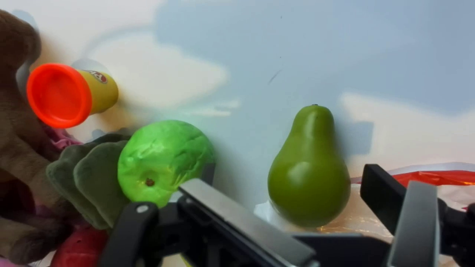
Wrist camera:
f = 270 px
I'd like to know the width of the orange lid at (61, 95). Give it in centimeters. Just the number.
5.3
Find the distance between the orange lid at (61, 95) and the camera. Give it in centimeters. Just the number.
22.0
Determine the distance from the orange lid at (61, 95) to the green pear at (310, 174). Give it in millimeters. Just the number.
205
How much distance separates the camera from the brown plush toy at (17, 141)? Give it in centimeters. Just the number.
23.1
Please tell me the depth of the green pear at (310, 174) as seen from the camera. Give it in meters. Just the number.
0.194
